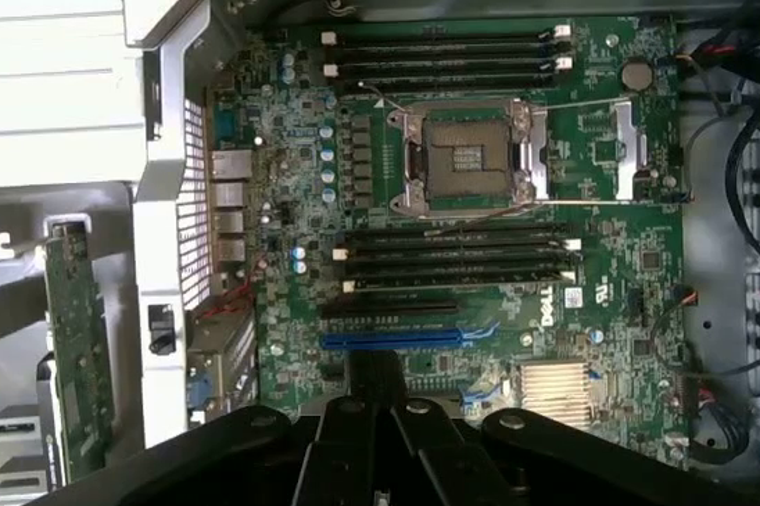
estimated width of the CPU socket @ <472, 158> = 0.087 m
